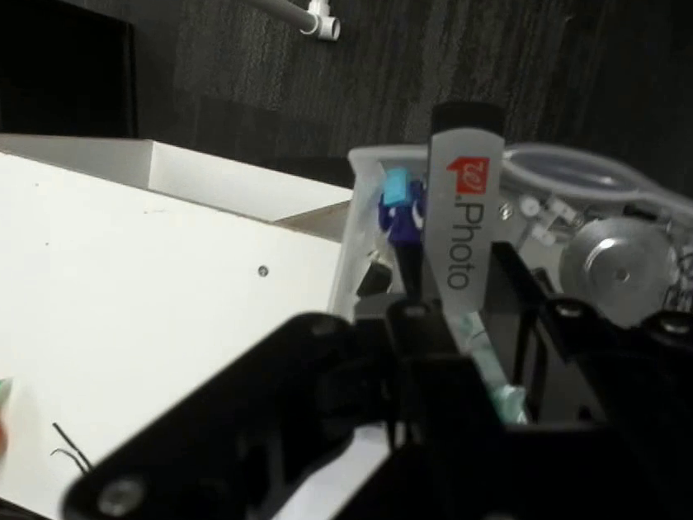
Q: For this image, is the surface at (647, 71) less than 49 cm away from the camera?
A: nope
Q: Depth-wise, the surface at (525, 49) or the surface at (52, 327): which comes first?
A: The surface at (52, 327), it seems.
Q: Looking at this photo, what's the depth of the surface at (418, 262)?
A: Roughly 15.8 cm.
Q: In the actual world, the surface at (525, 49) is how far from the surface at (418, 262)?
A: roughly 105.4 cm
Q: Looking at this photo, what's the depth of the surface at (19, 310)?
A: That's 48.8 cm.
Q: Which lies at a shorter distance from the camera: the surface at (566, 1) or the surface at (259, 271)?
A: The surface at (259, 271) is nearer the lens.
